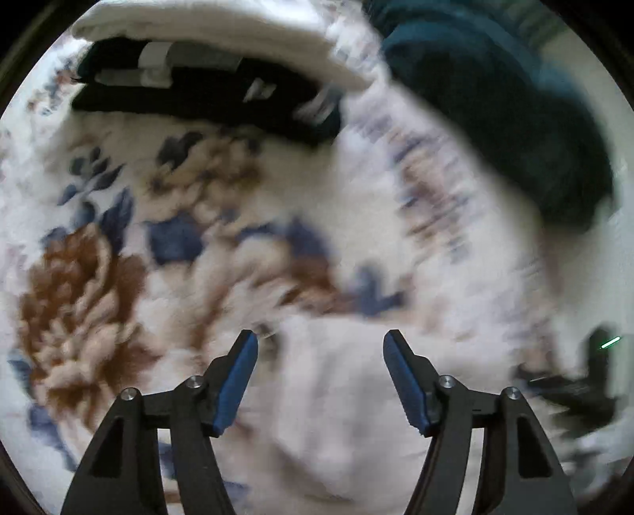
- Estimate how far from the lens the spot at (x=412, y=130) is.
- 0.332 meters
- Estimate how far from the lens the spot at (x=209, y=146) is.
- 0.182 meters
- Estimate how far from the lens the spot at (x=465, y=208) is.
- 0.327 meters
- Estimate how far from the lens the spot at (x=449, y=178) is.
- 0.333 meters
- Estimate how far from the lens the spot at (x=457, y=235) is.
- 0.297 meters
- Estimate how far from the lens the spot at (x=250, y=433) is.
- 0.136 meters
